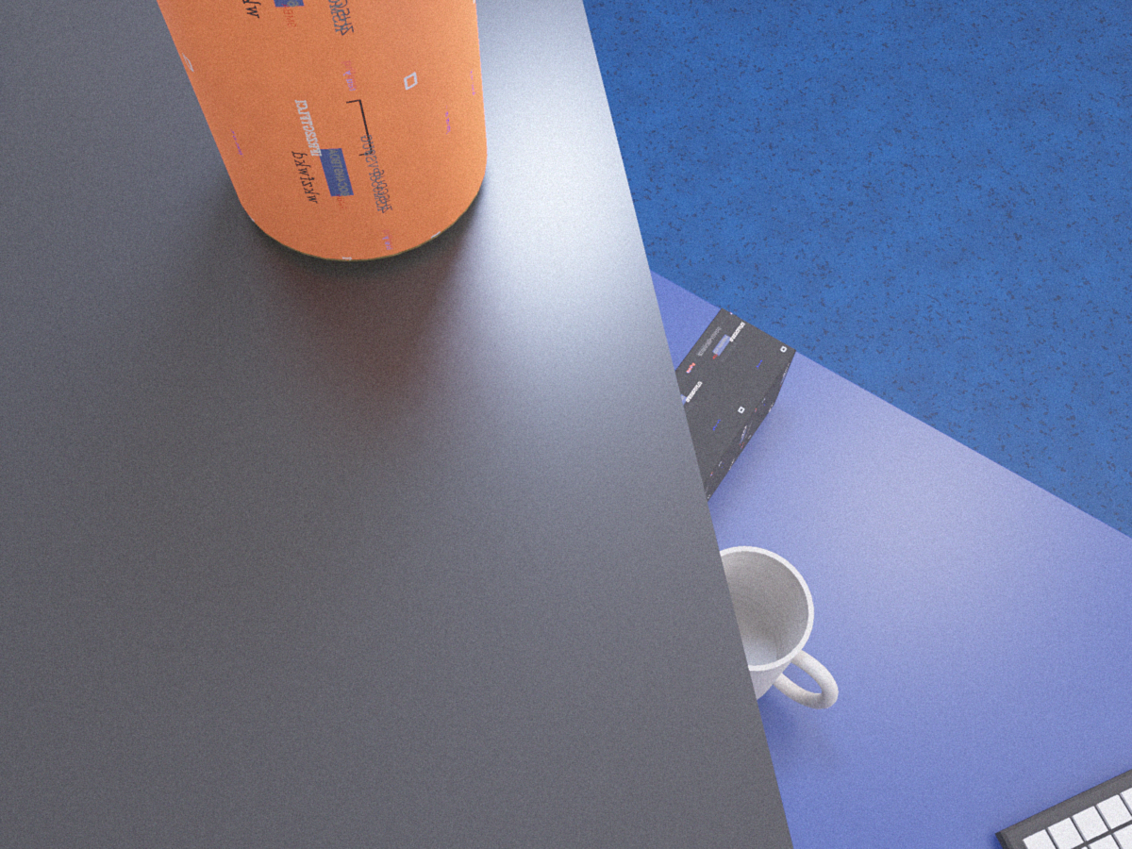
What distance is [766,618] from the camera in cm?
76.4

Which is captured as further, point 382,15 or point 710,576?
point 710,576

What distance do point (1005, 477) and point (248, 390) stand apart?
2.256ft

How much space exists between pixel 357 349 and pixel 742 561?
45.7 cm

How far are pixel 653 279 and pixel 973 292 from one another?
1007 millimetres

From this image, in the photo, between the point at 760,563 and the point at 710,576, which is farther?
the point at 760,563

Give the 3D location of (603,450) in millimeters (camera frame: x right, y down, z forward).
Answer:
(10, 7, 279)

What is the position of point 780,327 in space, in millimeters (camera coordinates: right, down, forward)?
(336, -152, 1690)

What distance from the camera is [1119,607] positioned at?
30.81 inches

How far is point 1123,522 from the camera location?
1553 millimetres

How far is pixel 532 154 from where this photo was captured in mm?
322

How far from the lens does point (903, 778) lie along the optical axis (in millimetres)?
728

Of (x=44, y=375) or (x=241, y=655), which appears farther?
(x=44, y=375)

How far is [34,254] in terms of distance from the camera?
304 millimetres

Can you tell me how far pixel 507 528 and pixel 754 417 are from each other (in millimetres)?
528

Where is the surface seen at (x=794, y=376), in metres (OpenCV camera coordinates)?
(0.183, -0.038, 0.864)

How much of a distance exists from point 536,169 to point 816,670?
443mm

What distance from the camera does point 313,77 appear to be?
237 millimetres

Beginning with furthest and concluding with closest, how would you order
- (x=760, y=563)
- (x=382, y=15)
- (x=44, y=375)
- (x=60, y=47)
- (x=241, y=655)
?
(x=760, y=563)
(x=60, y=47)
(x=44, y=375)
(x=241, y=655)
(x=382, y=15)

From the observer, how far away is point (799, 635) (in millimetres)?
683

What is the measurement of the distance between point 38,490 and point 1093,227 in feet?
6.055

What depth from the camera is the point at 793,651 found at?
0.654m

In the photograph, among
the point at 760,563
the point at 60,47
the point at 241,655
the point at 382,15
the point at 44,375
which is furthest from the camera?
the point at 760,563
